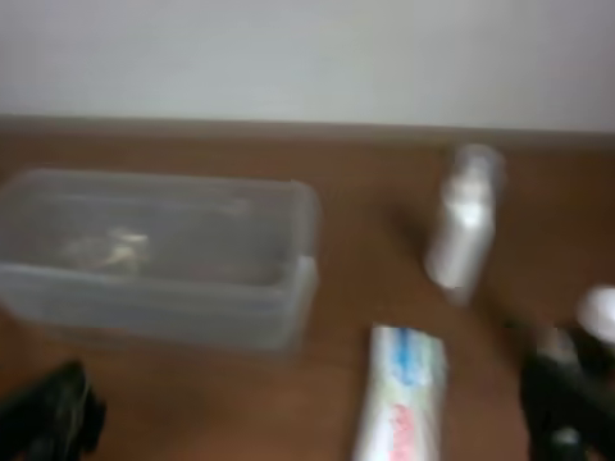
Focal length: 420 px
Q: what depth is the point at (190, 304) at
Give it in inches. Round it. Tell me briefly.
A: The point at (190, 304) sits 13 in from the camera.
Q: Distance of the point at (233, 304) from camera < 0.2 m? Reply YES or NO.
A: NO.
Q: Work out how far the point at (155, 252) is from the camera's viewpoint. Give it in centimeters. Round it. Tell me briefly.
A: The range from the camera to the point at (155, 252) is 47 cm.
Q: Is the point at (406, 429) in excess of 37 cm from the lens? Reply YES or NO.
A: NO.
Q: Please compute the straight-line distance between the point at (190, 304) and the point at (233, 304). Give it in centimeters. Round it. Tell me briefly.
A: Between the point at (190, 304) and the point at (233, 304), the distance is 4 cm.
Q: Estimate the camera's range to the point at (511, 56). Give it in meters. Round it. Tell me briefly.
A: The depth of the point at (511, 56) is 0.56 m.
